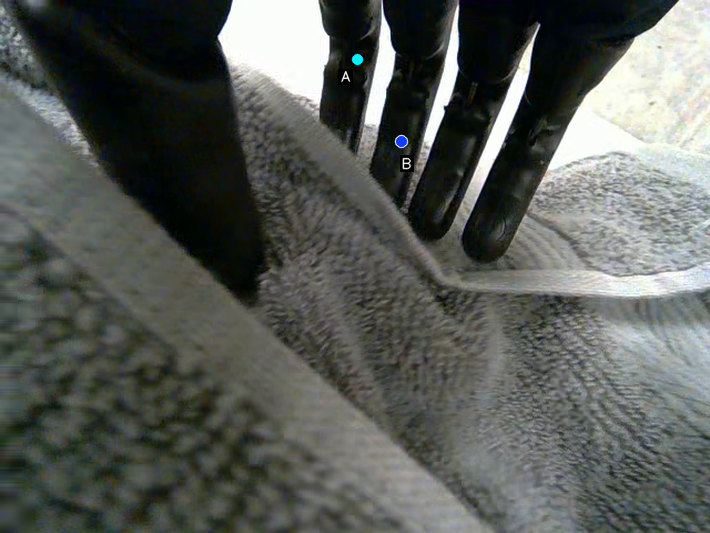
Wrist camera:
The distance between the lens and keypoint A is 14 centimetres.
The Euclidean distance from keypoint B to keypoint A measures 3 centimetres.
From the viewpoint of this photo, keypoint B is 14 centimetres away.
